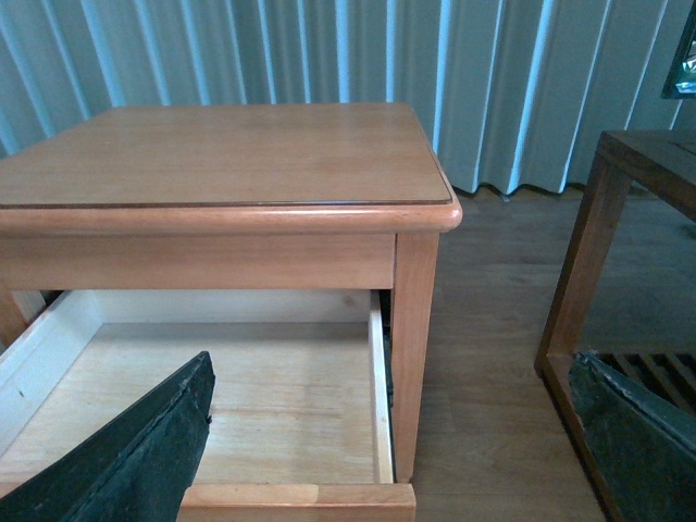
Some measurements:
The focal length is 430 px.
Operator: Estimate the distance between the camera and point (x=443, y=378). In meters, please.
Robot: 0.839
Operator: How far does the camera sit from point (x=458, y=221) in meters?
Robot: 0.361
Operator: the depth at point (x=79, y=455) in meters?
Robot: 0.065
Operator: In the actual world, point (x=99, y=412) is how far from point (x=79, y=455) in meters?
Robot: 0.431
Operator: Camera-to-point (x=99, y=412) range in meters?
Robot: 0.425
